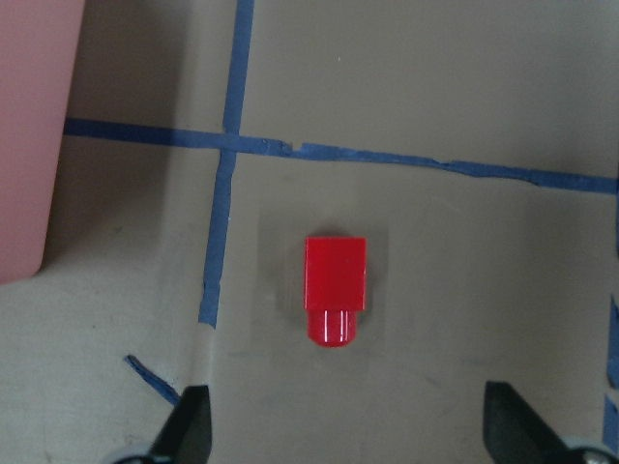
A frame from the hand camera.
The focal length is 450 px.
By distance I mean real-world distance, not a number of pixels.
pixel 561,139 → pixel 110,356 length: 11.4 inches.
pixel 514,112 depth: 10.5 inches.
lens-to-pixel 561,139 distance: 10.6 inches.
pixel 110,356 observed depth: 9.8 inches.
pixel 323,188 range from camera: 10.2 inches.
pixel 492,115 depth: 10.5 inches.
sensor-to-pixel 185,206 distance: 10.1 inches.
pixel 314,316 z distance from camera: 9.1 inches.
